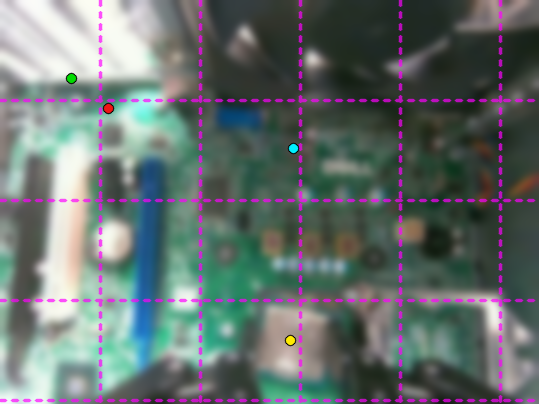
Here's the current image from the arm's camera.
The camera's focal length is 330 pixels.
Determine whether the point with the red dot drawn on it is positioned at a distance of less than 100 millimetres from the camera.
No
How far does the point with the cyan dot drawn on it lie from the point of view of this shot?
164 millimetres
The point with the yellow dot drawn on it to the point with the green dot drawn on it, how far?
168 millimetres
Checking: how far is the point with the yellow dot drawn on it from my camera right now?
158 millimetres
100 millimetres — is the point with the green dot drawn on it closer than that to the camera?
No
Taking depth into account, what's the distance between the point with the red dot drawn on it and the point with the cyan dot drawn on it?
104 millimetres
